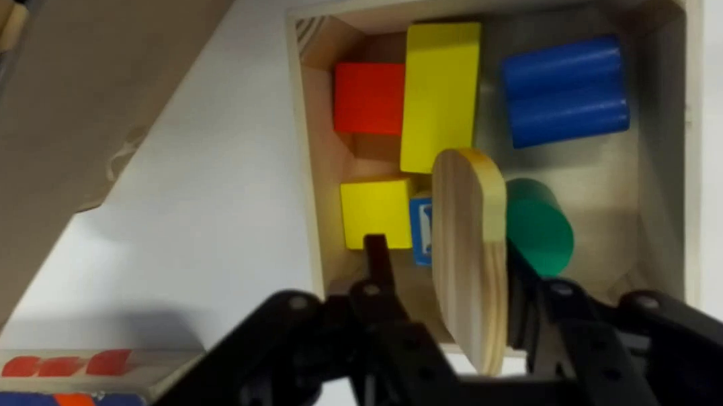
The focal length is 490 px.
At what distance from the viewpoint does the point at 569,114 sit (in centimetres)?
17.6

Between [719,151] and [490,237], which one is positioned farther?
[719,151]

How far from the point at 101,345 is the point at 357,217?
209 mm

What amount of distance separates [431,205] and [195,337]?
173mm

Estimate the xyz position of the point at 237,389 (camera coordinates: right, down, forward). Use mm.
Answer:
(-23, 34, 89)

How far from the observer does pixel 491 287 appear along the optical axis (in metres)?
0.14

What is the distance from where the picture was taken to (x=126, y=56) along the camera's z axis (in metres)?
0.09

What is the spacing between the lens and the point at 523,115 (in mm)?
181

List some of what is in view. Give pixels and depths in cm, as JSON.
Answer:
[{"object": "pale wooden box", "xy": [693, 149], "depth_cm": 15.2}]

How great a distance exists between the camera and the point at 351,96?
0.683 feet

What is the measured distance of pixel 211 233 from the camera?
0.27 meters

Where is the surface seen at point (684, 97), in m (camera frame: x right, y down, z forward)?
(0.098, -0.032, 0.154)

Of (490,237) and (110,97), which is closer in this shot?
(110,97)

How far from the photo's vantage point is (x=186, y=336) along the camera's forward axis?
288 mm

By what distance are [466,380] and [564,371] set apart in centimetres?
2.0

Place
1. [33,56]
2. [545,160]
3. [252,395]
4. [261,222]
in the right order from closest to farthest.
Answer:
[33,56] < [252,395] < [545,160] < [261,222]

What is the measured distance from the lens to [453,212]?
0.538ft

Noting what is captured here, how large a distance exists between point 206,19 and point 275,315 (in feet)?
0.59
